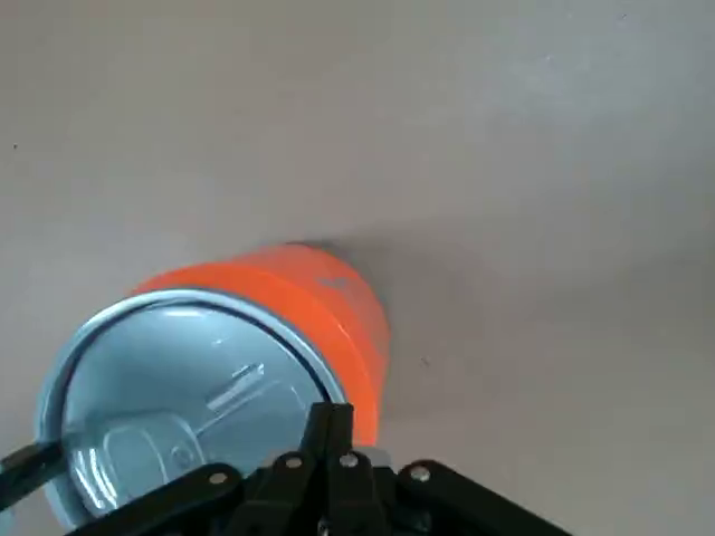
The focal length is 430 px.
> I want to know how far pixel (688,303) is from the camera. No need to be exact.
It's about 36 centimetres away.
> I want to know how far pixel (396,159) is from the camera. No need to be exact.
It's about 37 centimetres away.
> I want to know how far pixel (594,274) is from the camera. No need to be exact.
It's about 37 centimetres away.
